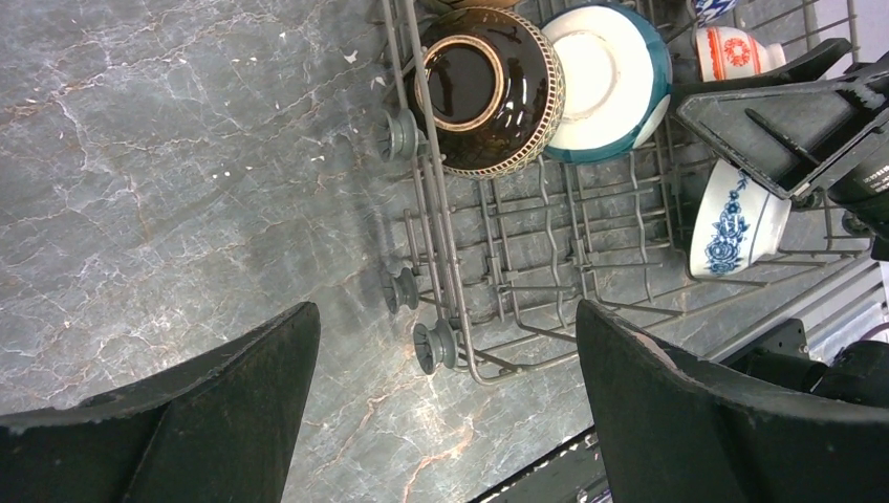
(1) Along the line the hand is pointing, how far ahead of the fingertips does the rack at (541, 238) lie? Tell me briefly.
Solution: About 17.5 centimetres.
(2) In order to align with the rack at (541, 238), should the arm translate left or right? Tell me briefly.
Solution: The rack at (541, 238)? right.
